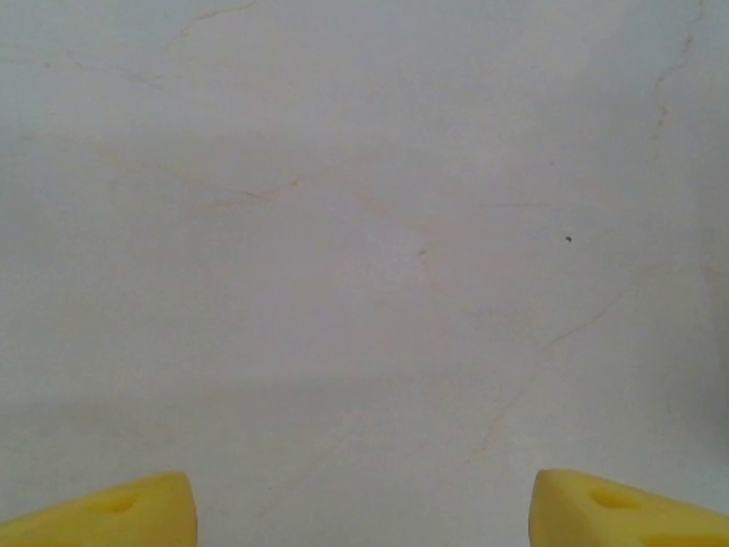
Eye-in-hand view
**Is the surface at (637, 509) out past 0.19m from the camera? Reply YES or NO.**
NO.

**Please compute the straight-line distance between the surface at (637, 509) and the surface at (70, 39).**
0.188m.

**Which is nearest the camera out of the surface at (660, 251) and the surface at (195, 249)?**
The surface at (195, 249).

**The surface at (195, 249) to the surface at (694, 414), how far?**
0.148m.

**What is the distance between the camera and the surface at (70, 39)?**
0.179m.

